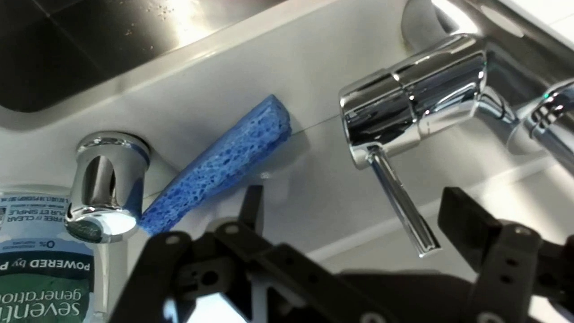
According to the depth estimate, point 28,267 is twenty centimetres from the camera.
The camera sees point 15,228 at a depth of twenty-one centimetres.
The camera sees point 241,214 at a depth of thirteen centimetres.
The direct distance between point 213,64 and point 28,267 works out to sixteen centimetres.
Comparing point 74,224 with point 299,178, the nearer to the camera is point 74,224.
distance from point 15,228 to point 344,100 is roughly twenty-two centimetres
